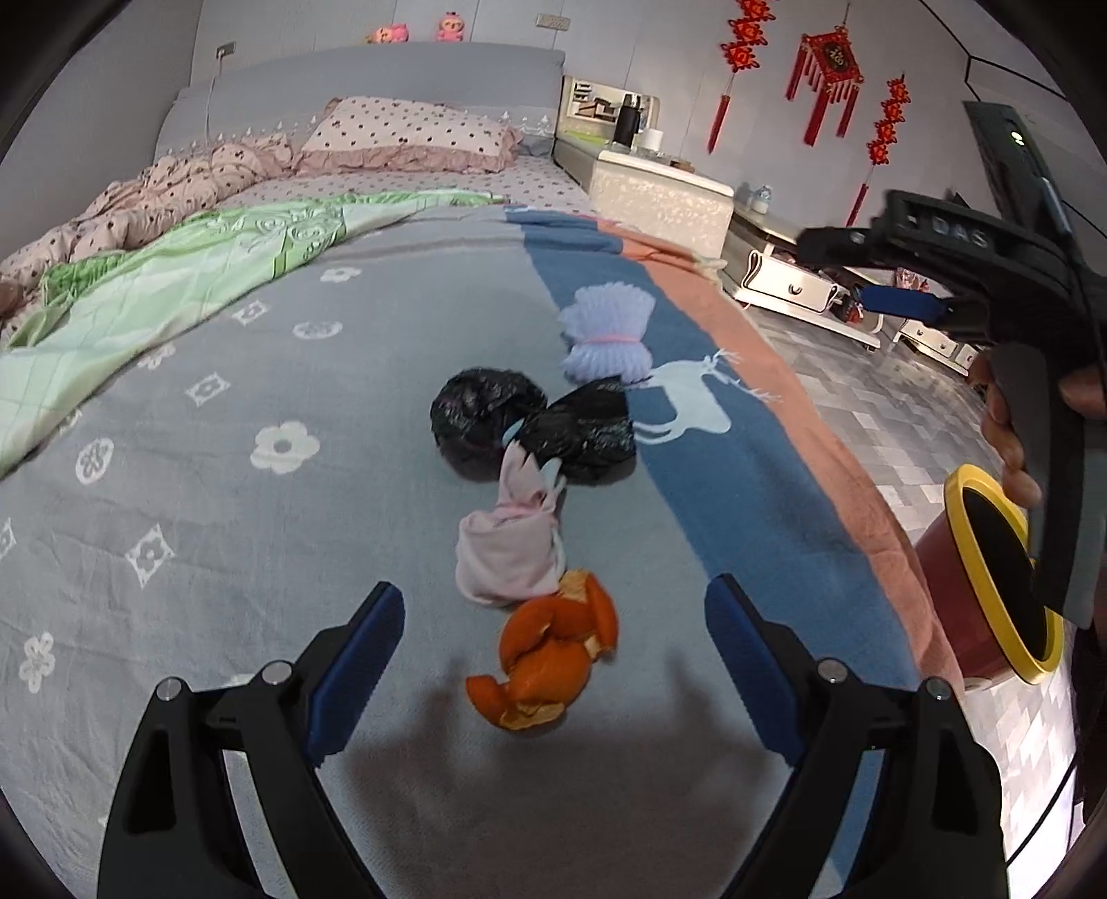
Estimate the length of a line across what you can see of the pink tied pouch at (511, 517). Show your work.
Actual size ≈ 7.4 cm
Opposite edges: (509, 604), (513, 443)
Size in the image = √((513 − 509)² + (604 − 443)²) = 161 px
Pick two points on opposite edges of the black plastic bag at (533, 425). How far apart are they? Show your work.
Actual size ≈ 11.5 cm
Opposite edges: (431, 421), (632, 430)
Size in the image = √((632 − 431)² + (430 − 421)²) = 201 px
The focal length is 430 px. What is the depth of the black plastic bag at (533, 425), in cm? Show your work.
Depth = focal length × actual size / size in the image = 430 × 11.5 / 201 = 24.6 cm
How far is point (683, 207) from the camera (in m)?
1.023
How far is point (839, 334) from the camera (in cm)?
211.0
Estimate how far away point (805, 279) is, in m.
1.720
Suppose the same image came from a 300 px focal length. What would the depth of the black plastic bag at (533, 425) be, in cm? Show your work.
Depth = focal length × actual size / size in the image = 300 × 11.5 / 201 = 17.2 cm
